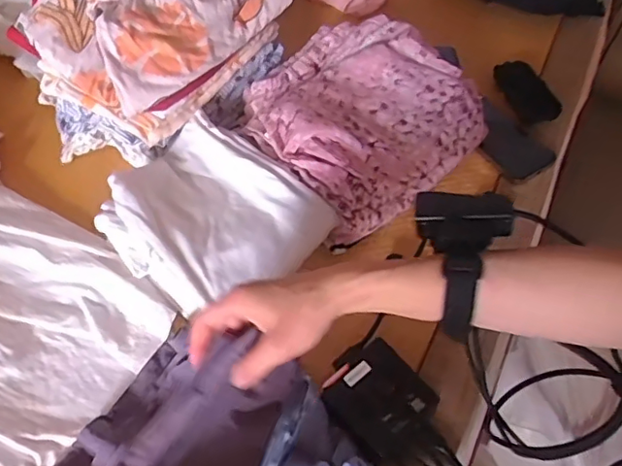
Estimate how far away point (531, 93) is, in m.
0.770
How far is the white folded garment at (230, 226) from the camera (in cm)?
60.4
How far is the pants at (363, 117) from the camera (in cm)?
68.3
